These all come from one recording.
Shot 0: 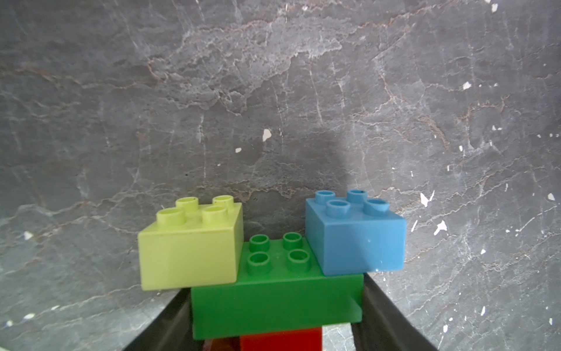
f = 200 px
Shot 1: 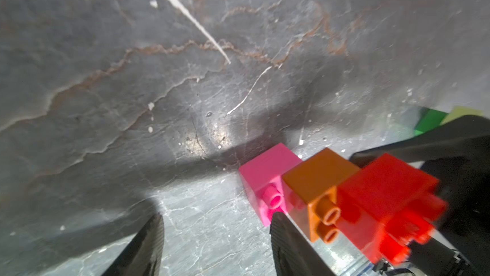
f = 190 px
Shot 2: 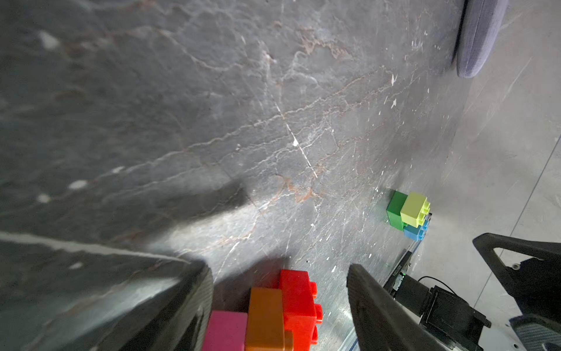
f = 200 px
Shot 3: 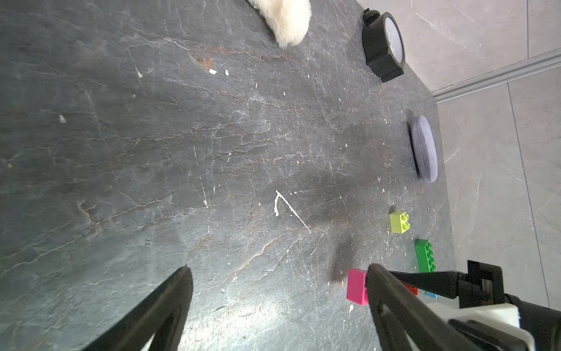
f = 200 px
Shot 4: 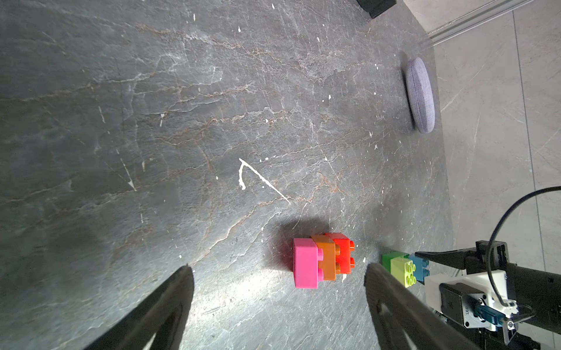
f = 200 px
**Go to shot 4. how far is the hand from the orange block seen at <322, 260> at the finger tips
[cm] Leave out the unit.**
9.5

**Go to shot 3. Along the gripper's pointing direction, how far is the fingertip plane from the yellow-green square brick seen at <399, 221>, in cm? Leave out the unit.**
21.9

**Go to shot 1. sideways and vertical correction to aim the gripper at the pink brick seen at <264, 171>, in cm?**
right by 2.5 / up by 1.6

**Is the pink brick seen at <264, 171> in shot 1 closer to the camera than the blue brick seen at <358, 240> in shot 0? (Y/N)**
N

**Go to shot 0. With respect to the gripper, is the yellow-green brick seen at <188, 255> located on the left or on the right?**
left

